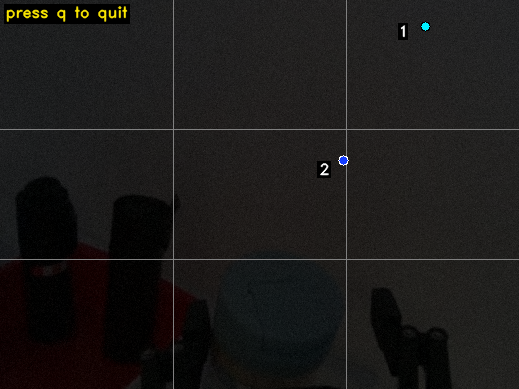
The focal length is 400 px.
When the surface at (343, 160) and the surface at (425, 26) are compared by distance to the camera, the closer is the surface at (425, 26).
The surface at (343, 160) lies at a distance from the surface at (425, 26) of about 0.131 m.
